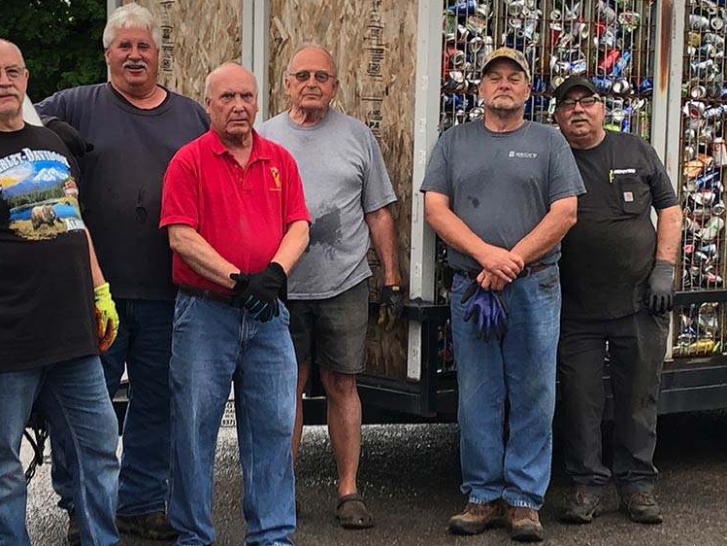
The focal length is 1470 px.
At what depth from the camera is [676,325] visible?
294 inches

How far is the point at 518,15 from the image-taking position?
682cm

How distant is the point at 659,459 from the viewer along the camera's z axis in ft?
26.9

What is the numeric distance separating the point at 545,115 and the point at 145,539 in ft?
8.88

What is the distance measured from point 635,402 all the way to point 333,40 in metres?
2.20

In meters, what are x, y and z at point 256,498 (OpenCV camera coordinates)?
(-0.43, 0.92, 5.95)

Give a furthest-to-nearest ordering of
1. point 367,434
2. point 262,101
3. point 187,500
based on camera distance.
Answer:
point 367,434 → point 262,101 → point 187,500

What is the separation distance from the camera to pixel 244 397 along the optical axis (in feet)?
19.5

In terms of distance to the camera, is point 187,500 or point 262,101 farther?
point 262,101

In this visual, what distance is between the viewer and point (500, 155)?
249 inches

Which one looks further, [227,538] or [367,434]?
[367,434]

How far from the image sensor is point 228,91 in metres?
5.74

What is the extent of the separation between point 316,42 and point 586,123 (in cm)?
135

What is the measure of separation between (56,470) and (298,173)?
63.0 inches

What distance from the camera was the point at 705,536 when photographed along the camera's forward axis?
6439 mm

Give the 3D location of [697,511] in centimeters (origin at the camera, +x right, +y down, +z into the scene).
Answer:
(158, 112, 694)

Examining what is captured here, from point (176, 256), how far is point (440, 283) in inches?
56.2

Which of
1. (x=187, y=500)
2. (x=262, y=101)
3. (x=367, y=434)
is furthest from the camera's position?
(x=367, y=434)

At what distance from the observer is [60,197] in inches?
202

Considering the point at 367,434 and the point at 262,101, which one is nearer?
the point at 262,101

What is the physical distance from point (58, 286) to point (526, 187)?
2198 mm

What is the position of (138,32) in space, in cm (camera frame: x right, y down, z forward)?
(-93, -99, 605)

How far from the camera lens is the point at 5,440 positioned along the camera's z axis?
505 cm
